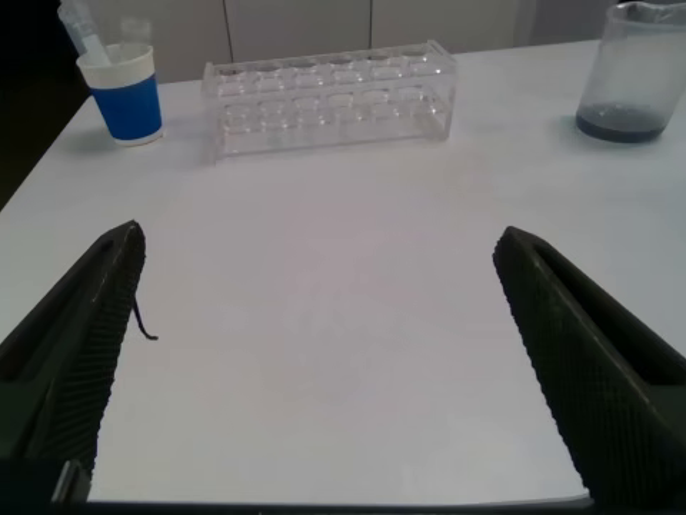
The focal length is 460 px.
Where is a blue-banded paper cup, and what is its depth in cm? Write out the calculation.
Location: (120, 80)
Endpoints: (116, 63), (127, 144)
Span in the image = sqrt((127 - 116)^2 + (144 - 63)^2) = 82 px
Physical span: about 8.6 cm
Depth = focal length * physical span / span in the image = 460 * 8.6 / 82 = 48.2 cm
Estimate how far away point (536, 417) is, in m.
0.233
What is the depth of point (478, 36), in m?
1.118
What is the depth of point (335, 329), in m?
0.289
